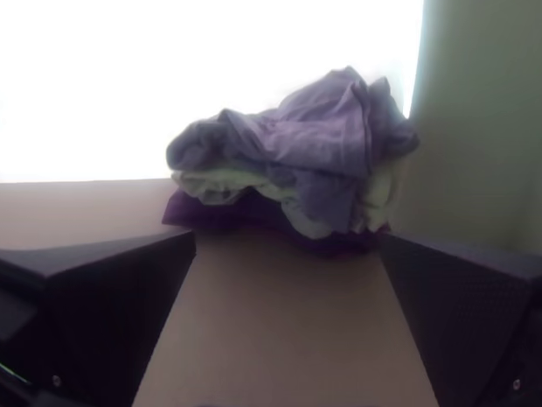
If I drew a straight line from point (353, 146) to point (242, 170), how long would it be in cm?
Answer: ~12.7 cm.
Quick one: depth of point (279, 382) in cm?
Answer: ~20.9 cm.
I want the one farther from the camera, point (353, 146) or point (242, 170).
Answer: Point (242, 170).
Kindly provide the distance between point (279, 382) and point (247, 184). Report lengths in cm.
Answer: ~20.6 cm.
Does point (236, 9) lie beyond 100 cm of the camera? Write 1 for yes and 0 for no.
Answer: 0
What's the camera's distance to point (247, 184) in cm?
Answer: ~33.0 cm.
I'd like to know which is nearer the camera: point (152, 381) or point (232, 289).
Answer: Point (152, 381).
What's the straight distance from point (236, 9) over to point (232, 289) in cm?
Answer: ~61.3 cm.
